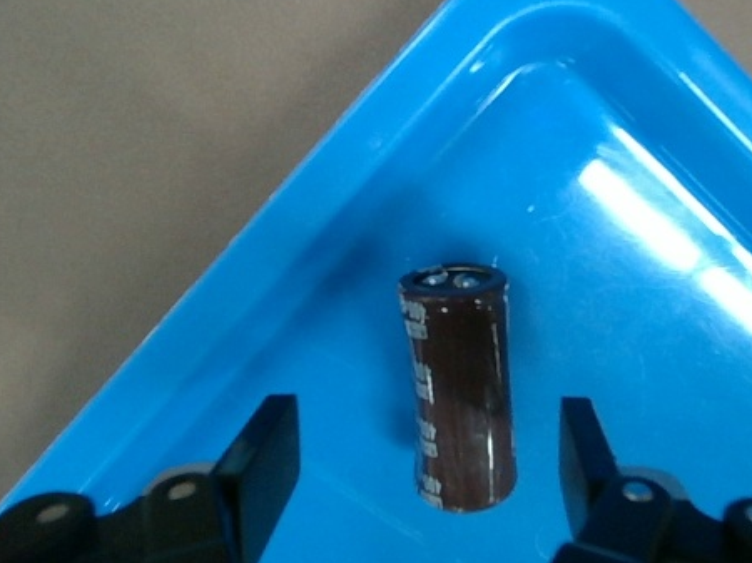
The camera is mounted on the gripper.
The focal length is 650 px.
<question>Range to the blue tray? Measure in cm. Tell me briefly.</question>
<answer>It's roughly 18.6 centimetres from the lens.</answer>
<question>Range to the capacitor? Measure in cm. Tell me briefly.</question>
<answer>It's roughly 16.2 centimetres from the lens.</answer>
<question>For a two-finger grasp, how wide is the capacitor? Measure in cm. Tell me briefly.</question>
<answer>My estimate is 2.4 centimetres.</answer>
<question>Whats the length of the capacitor
Measure in cm. Tell me briefly.</question>
<answer>It comes to about 6.5 centimetres.</answer>
